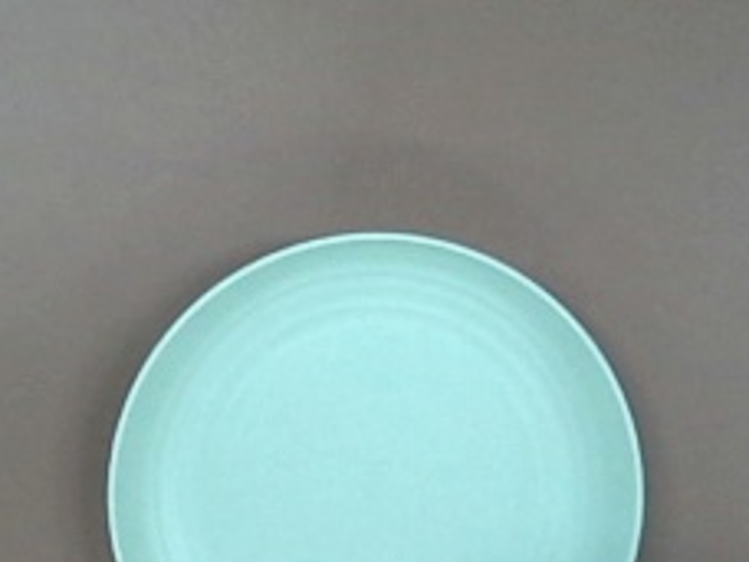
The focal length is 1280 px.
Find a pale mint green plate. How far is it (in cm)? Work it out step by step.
Location: (379, 478)
Edges: (110, 496), (642, 496)
Span in the image = 642 - 110 = 532 px
Actual span: about 22.6 cm
Depth = focal length * actual span / span in the image = 1280 * 22.6 / 532 = 54.4 cm
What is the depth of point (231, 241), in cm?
55.0
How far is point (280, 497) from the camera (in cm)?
55.5
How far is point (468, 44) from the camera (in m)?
0.539
